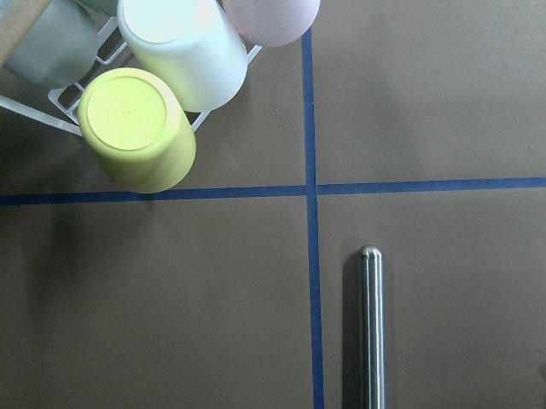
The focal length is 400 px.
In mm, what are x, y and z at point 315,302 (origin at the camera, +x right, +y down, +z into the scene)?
(39, 90, 373)

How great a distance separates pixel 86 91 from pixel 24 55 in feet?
0.30

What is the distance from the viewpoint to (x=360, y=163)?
375 mm

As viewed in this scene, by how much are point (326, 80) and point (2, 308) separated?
384mm

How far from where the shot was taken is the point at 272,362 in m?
0.37

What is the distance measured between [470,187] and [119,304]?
0.35 metres

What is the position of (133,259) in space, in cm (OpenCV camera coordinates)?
(-13.4, 5.1, 38.1)

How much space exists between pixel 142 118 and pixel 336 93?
210mm

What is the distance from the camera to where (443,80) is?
0.37 meters

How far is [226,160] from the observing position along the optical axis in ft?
1.25

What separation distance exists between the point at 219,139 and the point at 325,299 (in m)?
0.18

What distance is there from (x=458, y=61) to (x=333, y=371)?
1.033ft

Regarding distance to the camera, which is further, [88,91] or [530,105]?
[530,105]

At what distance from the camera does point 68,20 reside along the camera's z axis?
27.9 cm

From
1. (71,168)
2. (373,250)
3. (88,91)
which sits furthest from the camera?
(71,168)

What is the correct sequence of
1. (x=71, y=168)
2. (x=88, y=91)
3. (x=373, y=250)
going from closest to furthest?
(x=88, y=91), (x=373, y=250), (x=71, y=168)

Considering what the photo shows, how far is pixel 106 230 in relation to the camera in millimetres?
382

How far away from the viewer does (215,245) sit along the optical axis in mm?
378

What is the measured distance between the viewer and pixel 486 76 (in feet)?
1.22

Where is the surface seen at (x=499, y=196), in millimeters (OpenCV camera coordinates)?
(211, -10, 369)

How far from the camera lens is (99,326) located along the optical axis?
1.248 feet

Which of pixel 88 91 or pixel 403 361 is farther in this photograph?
pixel 403 361
